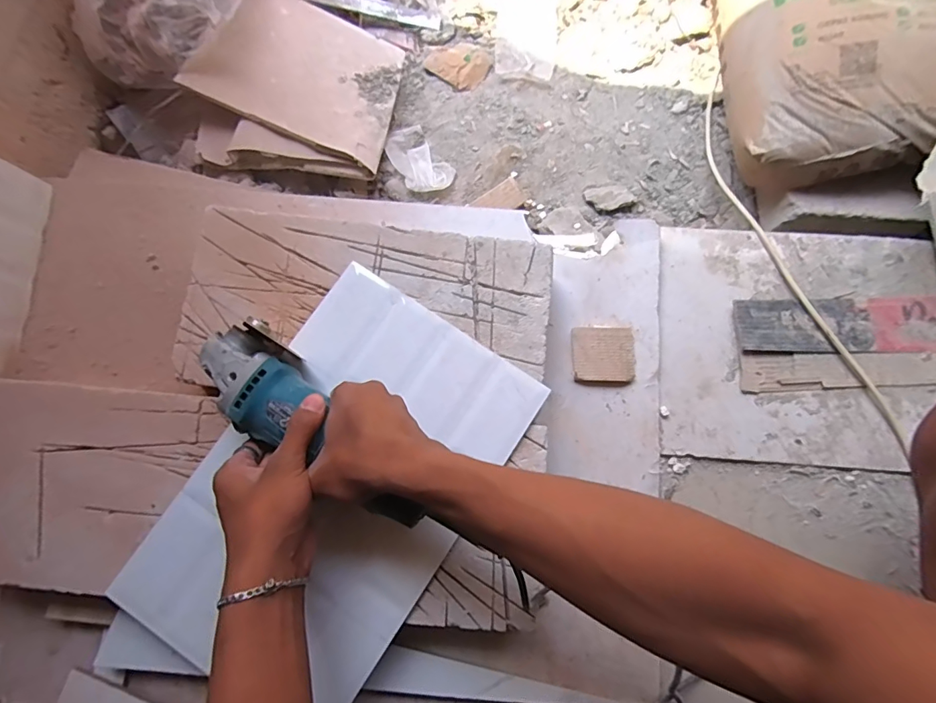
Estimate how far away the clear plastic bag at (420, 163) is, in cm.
74.6
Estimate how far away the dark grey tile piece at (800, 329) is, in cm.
56.9
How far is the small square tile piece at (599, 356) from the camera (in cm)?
55.4
